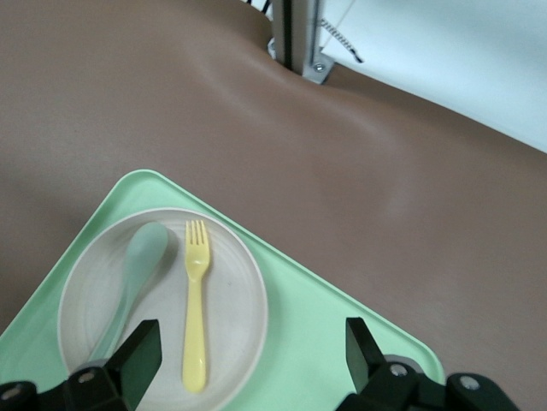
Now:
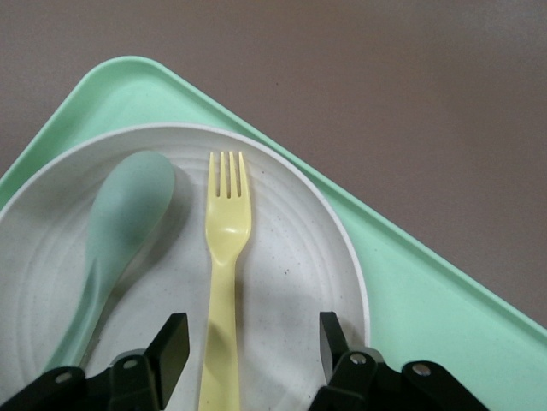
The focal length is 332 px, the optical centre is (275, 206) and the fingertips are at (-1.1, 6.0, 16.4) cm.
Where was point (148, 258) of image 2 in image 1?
[155, 279]
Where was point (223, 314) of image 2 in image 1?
[195, 307]
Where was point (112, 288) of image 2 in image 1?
[135, 297]
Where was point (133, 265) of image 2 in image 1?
[147, 282]
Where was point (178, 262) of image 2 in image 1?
[171, 280]
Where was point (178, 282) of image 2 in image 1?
[171, 291]
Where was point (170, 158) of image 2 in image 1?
[165, 225]
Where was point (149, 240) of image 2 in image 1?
[155, 269]
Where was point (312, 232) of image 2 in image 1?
[242, 261]
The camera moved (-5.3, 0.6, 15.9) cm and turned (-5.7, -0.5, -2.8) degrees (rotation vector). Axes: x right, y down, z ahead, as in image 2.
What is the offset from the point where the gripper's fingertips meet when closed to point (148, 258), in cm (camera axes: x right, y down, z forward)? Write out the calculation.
Match in image 1: (155, 279)
Lens distortion: small
Corrected for the turn = (155, 279) rotated by (5.7, 0.5, 2.8) degrees = (158, 239)
Disparity in y = 239 - 258 = -19 px
Pixels from centre = 239 - 206 = 33 px
Depth = (focal length × move down - pixels from centre × move ahead) / disparity = (332 × 0.6 - 33 × 15.9) / (-19) = (199.2 - 524.7) / (-19) = -325.5 / (-19) = 17.1 cm
Right of the camera = (x - centre x) × depth / focal length = (148 - 275) × 17.1 / 332 = -6.5 cm
Down from the camera = (y - centre y) × depth / focal length = (258 - 206) × 17.1 / 332 = 2.7 cm
Offset = (right, down, depth) - fingertips = (-6.5, 2.7, 17.1) - (-1.1, 6.0, 16.4) = (-5.4, -3.3, 0.7) cm
Would closing now pinch that exact spot? no
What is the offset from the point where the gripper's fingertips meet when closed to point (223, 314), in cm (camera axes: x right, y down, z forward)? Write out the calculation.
Match in image 1: (195, 307)
Lens distortion: small
Corrected for the turn = (195, 307) rotated by (5.7, 0.5, 2.8) degrees = (196, 268)
Disparity in y = 268 - 314 = -46 px
Pixels from centre = 268 - 206 = 62 px
Depth = (focal length × move down - pixels from centre × move ahead) / disparity = (332 × 0.6 - 62 × 15.9) / (-46) = (199.2 - 985.8) / (-46) = -786.6 / (-46) = 17.1 cm
Right of the camera = (x - centre x) × depth / focal length = (223 - 275) × 17.1 / 332 = -2.7 cm
Down from the camera = (y - centre y) × depth / focal length = (314 - 206) × 17.1 / 332 = 5.6 cm
Offset = (right, down, depth) - fingertips = (-2.7, 5.6, 17.1) - (-1.1, 6.0, 16.4) = (-1.6, -0.4, 0.7) cm
Would closing now pinch that exact spot? maybe
